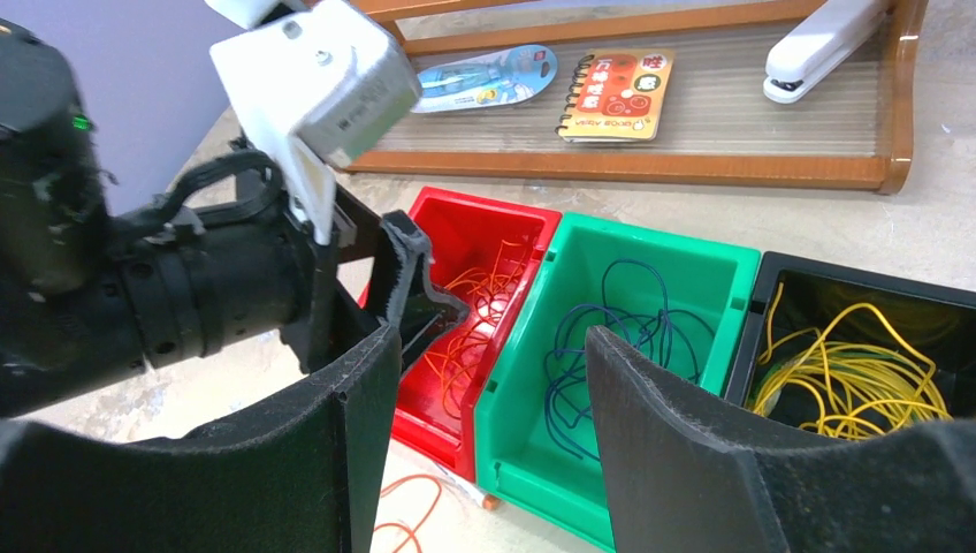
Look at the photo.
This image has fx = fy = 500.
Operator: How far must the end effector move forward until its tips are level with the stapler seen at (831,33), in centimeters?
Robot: 27.4 cm.
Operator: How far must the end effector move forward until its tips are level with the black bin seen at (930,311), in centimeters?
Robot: 5.9 cm.
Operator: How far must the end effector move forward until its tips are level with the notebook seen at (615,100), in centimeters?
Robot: 30.7 cm.
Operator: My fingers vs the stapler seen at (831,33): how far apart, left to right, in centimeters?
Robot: 23.7 cm to the right.
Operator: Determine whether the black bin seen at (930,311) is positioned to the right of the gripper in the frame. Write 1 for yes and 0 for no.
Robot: 1
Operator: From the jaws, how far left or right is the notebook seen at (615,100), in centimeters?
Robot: 10.2 cm to the right.
